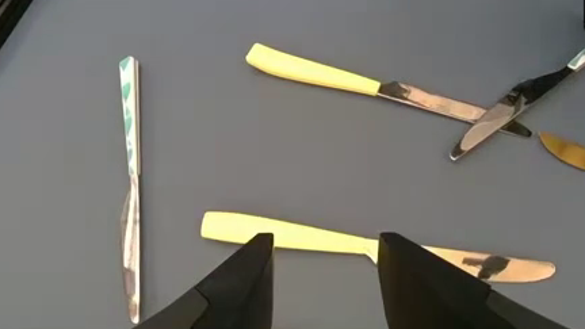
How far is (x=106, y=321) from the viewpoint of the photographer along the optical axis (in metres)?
0.28

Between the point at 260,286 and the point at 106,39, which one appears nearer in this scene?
the point at 260,286

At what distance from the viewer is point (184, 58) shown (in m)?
0.38

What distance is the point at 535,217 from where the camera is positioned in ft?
0.88

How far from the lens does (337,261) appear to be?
0.28 m

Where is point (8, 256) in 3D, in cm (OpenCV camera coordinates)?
(-21.4, 6.9, 32.2)

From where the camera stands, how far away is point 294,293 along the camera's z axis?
0.890 ft

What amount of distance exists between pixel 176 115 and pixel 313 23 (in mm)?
139

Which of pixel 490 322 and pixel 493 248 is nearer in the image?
pixel 490 322

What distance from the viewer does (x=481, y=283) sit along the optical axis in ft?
0.25

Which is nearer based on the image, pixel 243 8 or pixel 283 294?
pixel 283 294

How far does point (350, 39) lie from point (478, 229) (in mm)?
180

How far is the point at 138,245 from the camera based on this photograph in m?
0.30

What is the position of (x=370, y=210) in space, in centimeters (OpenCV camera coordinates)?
(5.1, 3.0, 28.7)

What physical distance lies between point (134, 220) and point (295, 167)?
0.12m

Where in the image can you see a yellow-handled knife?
[370,249]

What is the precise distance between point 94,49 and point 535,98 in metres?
0.38

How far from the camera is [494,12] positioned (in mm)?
344
